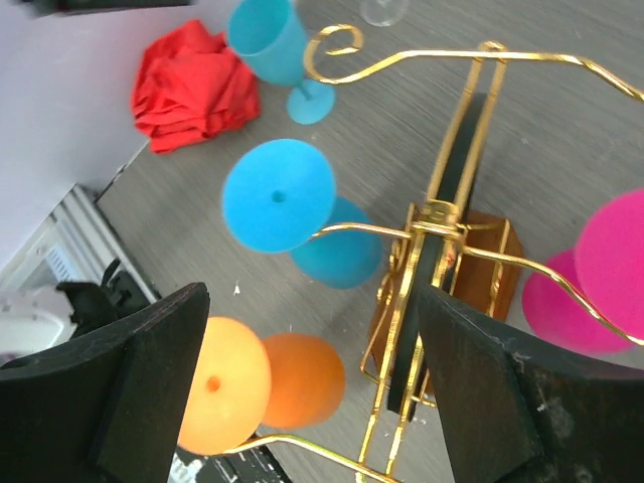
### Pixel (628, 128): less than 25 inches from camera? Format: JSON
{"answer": true}

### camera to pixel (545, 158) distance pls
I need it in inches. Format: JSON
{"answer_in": 17.9}

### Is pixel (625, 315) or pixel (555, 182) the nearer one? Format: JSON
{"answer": "pixel (625, 315)"}

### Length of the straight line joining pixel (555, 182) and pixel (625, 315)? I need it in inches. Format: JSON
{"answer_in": 12.5}

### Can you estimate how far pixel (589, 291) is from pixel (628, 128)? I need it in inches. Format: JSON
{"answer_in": 14.3}

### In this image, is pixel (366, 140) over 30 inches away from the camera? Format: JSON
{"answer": false}

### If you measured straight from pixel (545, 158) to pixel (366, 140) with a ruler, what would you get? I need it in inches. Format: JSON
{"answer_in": 8.6}

